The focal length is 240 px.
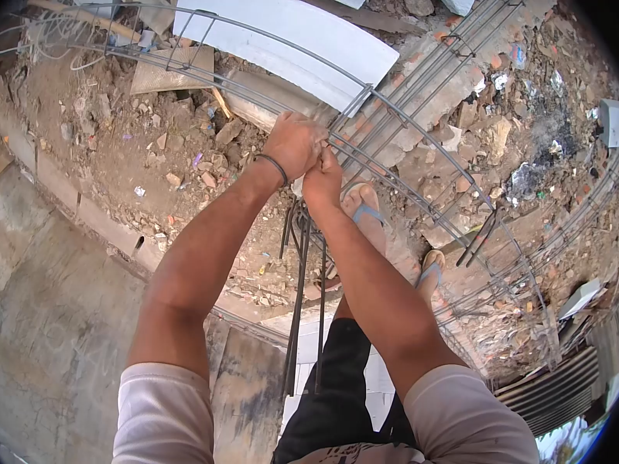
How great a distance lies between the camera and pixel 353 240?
13.62 inches

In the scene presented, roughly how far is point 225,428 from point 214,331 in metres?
1.03

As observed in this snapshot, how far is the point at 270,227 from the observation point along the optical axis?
97.8 centimetres

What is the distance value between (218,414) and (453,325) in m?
2.20

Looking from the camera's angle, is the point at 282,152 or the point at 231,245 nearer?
the point at 231,245

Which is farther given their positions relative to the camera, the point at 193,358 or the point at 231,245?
the point at 231,245

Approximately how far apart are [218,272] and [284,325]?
4.621ft

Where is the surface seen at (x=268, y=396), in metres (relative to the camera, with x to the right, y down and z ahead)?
(-0.440, 1.916, 2.252)

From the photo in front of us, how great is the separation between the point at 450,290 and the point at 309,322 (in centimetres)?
88.5

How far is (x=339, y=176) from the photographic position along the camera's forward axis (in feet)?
1.32

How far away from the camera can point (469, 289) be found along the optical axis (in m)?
1.07

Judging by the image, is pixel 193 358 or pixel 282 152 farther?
pixel 282 152

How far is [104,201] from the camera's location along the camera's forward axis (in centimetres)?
91.7

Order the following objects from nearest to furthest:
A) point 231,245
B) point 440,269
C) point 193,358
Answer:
point 193,358 → point 231,245 → point 440,269

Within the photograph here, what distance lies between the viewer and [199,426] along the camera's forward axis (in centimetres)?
13.9

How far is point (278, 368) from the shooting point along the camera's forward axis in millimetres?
2492

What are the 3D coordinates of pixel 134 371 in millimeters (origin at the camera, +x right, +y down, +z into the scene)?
(-161, 131, 148)

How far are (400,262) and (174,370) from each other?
0.85 meters

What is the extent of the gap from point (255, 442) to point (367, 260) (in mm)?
2830

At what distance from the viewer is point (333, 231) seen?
0.37 meters

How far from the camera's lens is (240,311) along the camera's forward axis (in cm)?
188.9

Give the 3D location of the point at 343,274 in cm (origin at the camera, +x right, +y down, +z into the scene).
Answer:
(5.2, 6.4, 35.6)

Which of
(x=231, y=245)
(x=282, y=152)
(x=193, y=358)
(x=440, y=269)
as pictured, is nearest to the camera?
(x=193, y=358)
